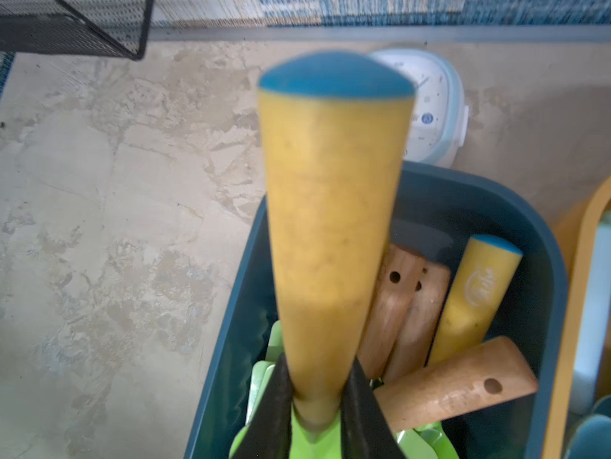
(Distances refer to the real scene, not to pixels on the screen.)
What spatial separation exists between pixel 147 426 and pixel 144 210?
200 millimetres

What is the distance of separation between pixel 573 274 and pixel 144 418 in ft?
1.128

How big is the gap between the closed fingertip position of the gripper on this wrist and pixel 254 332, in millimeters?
116

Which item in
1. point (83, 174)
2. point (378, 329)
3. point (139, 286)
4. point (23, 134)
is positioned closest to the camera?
point (378, 329)

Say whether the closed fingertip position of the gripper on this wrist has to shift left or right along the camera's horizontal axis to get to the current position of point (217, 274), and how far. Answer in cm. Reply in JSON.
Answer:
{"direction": "left", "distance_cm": 9.0}

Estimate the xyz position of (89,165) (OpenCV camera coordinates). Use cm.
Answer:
(-26.6, -7.4, 32.9)

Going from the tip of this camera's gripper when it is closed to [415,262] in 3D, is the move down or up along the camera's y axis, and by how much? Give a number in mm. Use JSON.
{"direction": "up", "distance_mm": 32}

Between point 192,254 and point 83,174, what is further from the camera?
point 83,174

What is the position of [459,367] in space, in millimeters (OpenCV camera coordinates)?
(76, 63, 124)

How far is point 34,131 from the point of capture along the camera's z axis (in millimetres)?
369

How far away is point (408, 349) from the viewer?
0.159 m

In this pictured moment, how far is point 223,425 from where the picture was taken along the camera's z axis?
0.616ft

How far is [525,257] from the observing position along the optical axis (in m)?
0.136

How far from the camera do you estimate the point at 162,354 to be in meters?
0.259

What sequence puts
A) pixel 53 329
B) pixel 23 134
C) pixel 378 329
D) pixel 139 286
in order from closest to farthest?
pixel 378 329 < pixel 139 286 < pixel 53 329 < pixel 23 134

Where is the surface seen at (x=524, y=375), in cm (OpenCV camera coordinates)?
(9.7, 6.0, 11.0)

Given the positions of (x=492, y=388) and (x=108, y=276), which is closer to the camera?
(x=492, y=388)

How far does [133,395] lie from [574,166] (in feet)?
1.380

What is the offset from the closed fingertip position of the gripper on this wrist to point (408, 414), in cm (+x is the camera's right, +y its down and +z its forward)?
(5.2, 4.3, 4.3)

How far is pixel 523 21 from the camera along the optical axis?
0.718 feet

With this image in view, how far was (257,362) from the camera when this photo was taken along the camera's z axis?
0.673 ft

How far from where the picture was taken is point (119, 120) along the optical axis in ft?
1.058

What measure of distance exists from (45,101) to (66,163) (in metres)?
0.108

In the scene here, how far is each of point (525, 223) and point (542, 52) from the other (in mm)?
163

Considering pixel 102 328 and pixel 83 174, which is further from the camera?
pixel 83 174

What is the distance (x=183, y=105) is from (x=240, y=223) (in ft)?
0.492

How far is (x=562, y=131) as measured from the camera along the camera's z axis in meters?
0.184
